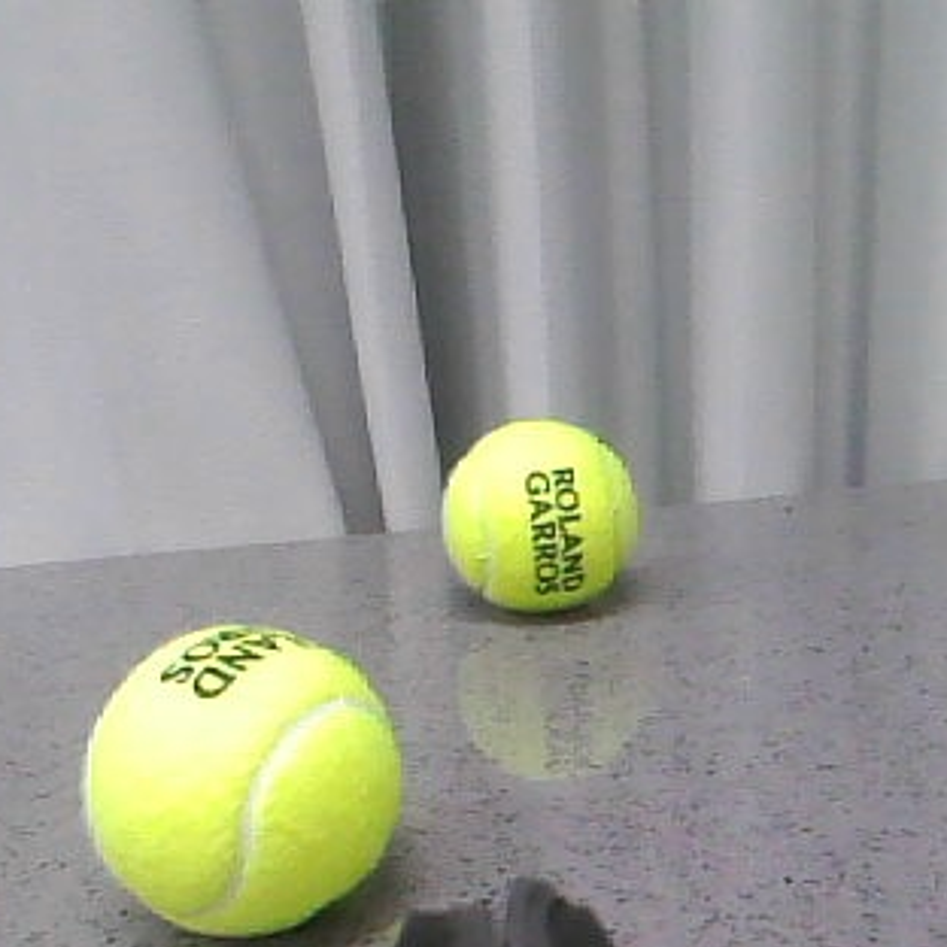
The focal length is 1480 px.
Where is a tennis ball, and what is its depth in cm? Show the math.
Position in the image: (238, 772)
Edge pixels: (83, 780), (399, 780)
Span in pixels = 399 − 83 = 316 px
Real span ≈ 6.7 cm
Depth = focal length × real span ÷ span in pixels = 1480 × 6.7 ÷ 316 = 31.4 cm
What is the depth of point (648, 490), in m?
0.687
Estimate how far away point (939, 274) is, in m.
0.649
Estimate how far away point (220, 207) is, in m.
0.614
